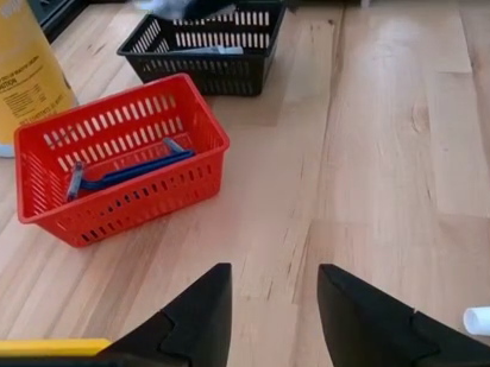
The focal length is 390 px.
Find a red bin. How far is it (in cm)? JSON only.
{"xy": [49, 195], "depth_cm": 30.3}
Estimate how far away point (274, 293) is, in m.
0.26
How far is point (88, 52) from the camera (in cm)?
50.7
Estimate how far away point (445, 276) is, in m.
0.26
